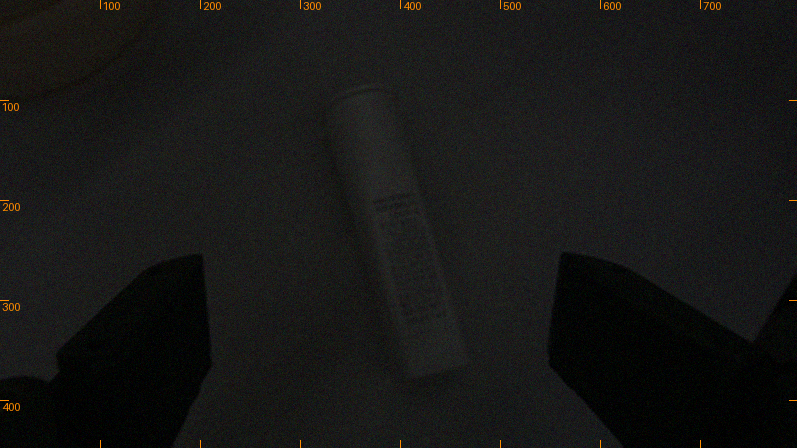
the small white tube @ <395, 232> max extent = 3.6 inches.
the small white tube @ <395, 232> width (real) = 0.9 inches.
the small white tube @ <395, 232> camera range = 5.7 inches.
